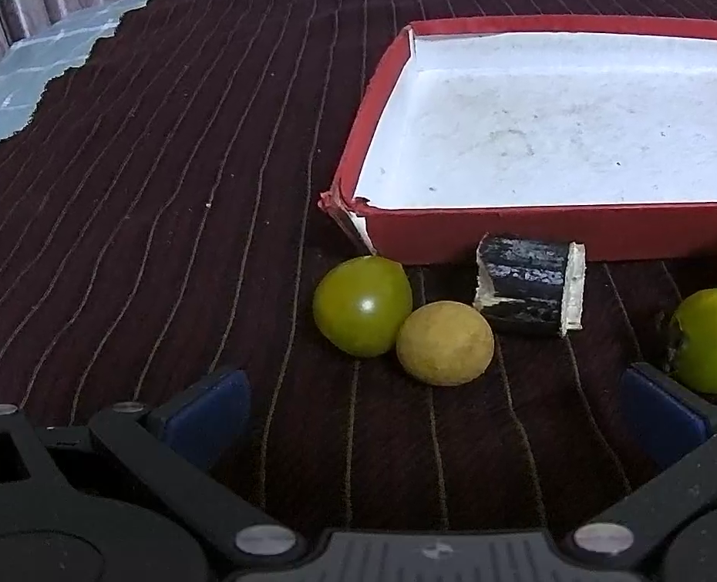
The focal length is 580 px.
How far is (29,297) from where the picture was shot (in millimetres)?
248

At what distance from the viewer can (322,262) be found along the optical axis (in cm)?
23.8

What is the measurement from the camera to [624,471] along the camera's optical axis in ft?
0.48

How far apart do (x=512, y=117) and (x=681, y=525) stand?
10.62 inches

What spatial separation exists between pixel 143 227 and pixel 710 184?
0.28 meters

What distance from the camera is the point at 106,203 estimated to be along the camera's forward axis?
30.0 cm

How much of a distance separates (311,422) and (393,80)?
7.93 inches

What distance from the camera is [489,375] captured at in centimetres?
18.2

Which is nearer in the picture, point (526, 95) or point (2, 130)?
point (526, 95)

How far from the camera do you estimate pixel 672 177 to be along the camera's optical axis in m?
0.24

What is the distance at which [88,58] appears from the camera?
532 millimetres

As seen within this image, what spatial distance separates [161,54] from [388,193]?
13.37 inches

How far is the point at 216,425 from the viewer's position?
0.389 feet

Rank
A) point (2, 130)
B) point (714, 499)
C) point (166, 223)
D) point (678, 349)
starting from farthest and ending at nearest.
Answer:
point (2, 130)
point (166, 223)
point (678, 349)
point (714, 499)

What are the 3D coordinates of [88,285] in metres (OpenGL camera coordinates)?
(-0.126, 0.000, -0.248)

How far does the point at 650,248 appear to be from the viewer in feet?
0.64

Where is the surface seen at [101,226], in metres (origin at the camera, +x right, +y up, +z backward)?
(-0.137, 0.031, -0.284)

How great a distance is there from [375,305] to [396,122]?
0.472 feet

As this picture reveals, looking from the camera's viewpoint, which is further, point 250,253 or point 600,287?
point 250,253

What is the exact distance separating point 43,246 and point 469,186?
0.743 ft

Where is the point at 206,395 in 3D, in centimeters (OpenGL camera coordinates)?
(-3.2, -2.2, -11.6)

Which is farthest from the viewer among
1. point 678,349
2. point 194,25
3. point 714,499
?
point 194,25
